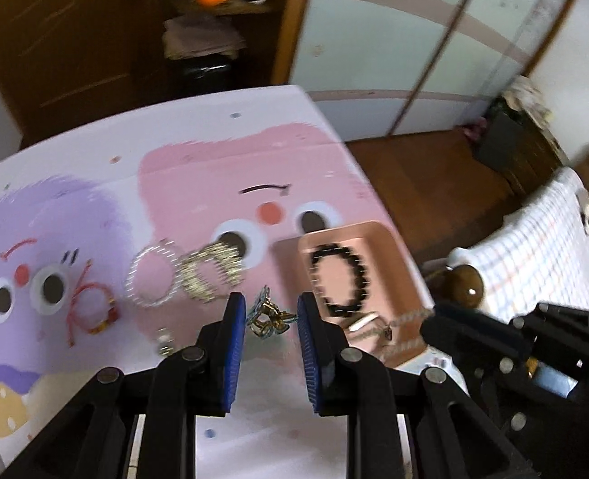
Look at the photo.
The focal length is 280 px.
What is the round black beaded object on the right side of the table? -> A black beaded bracelet
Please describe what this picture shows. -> A black robotic gripper holds a small shiny silver piece of jewellery above a table with a colourful cartoon design, on which bracelets and a small tray are placed.
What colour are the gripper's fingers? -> Black
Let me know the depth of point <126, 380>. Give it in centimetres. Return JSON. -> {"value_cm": 6.7}
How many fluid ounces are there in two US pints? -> There are 32 US fluid ounces in two US pints.
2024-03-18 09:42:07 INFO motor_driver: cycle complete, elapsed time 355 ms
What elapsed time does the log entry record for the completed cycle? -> The log entry records an elapsed time of 355 ms.
